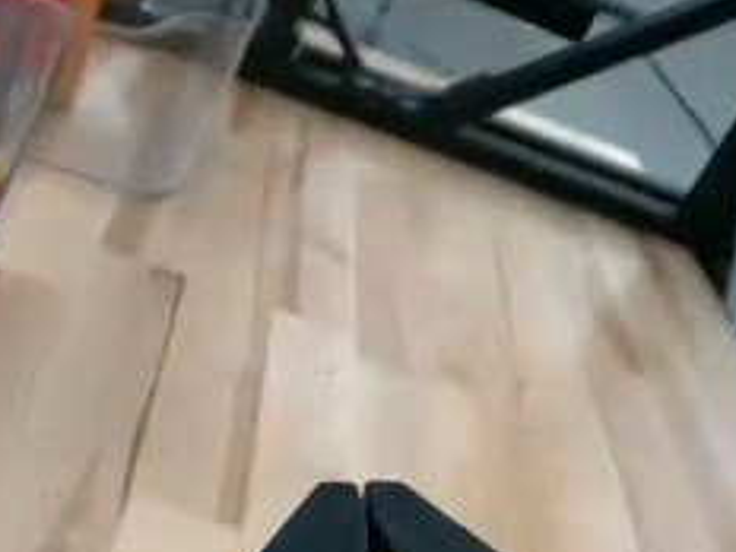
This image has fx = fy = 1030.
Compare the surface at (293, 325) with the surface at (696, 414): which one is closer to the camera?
the surface at (293, 325)

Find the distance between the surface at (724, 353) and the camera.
~67.1 centimetres

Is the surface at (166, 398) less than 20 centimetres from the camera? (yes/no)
no

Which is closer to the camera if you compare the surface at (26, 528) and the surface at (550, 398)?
the surface at (26, 528)

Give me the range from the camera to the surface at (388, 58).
~86.7 centimetres

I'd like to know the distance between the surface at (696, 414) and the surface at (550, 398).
~10.4 centimetres

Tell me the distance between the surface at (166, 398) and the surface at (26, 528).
~9.6 centimetres

